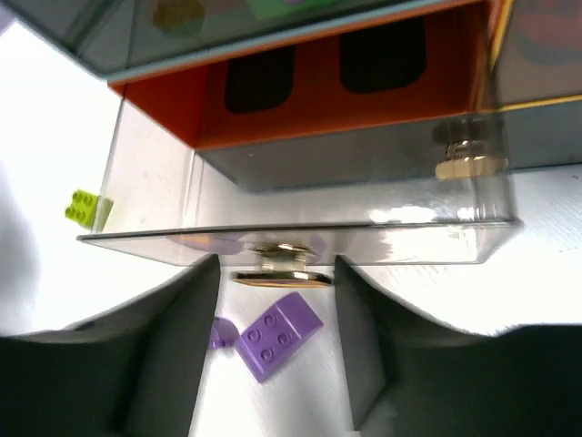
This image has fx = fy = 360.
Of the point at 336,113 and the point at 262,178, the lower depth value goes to the point at 336,113.
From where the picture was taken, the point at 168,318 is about 3.5 inches away.
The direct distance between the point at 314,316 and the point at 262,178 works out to 4.1 inches.
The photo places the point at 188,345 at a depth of 4.3 inches.
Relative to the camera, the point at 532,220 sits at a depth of 8.9 inches.
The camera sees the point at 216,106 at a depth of 8.8 inches.
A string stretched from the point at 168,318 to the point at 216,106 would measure 6.5 inches.
